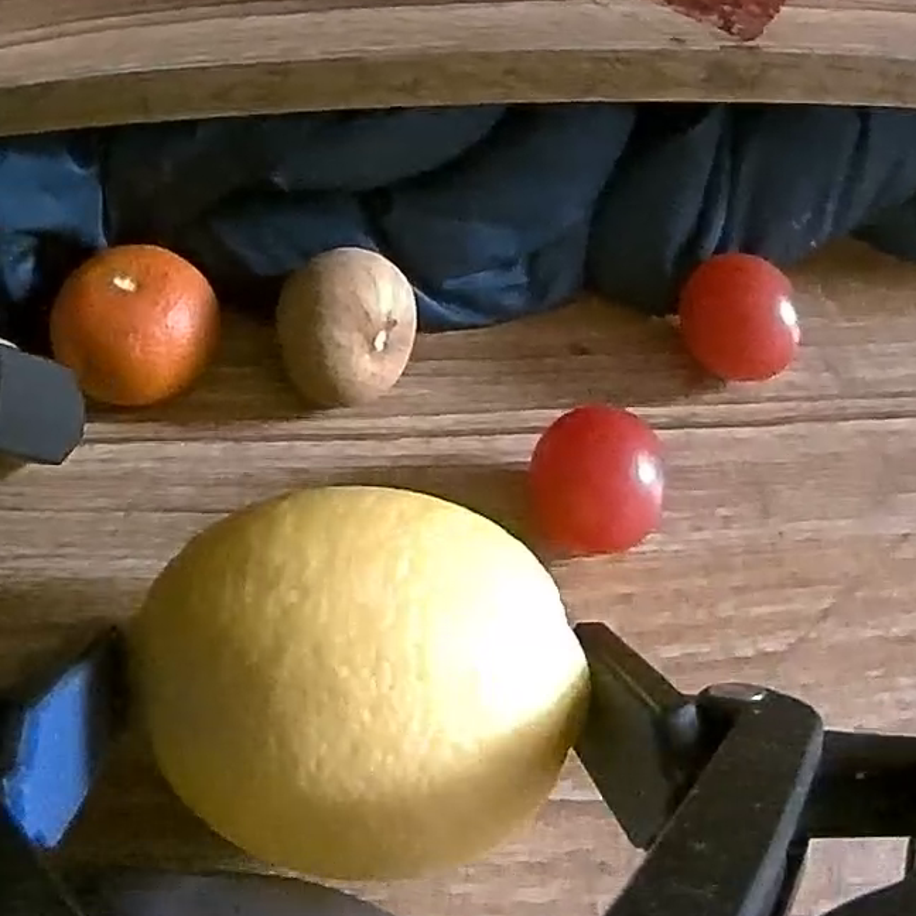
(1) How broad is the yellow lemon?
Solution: The real-world width of the yellow lemon is close to 5.2 centimeters.
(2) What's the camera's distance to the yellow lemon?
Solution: In camera coordinates, the yellow lemon has a depth of 10.9 centimeters.
